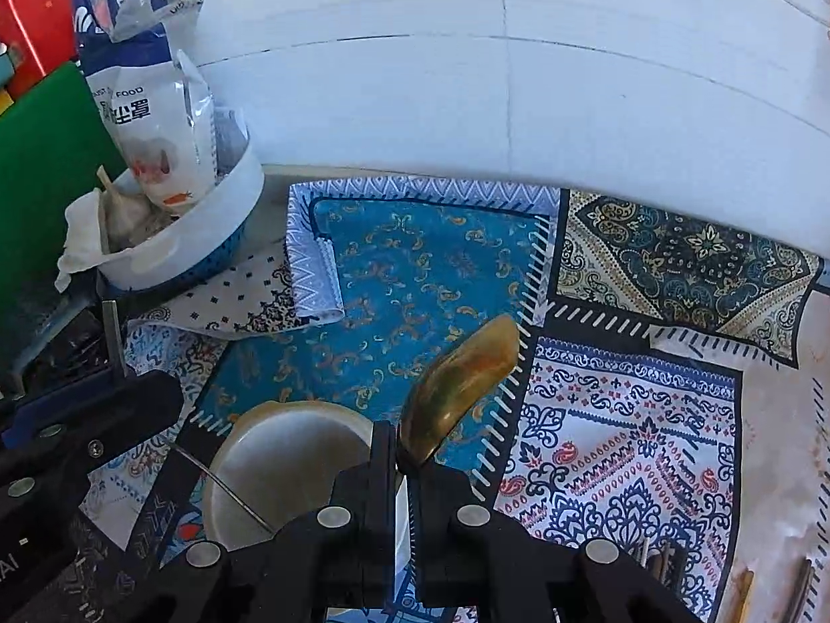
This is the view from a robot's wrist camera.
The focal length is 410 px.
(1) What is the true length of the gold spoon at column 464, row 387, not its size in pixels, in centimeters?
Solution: It comes to about 4.5 cm.
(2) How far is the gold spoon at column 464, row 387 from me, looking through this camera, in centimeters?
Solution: The camera is 10.0 cm from the gold spoon at column 464, row 387.
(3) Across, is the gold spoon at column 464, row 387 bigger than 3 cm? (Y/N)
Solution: N
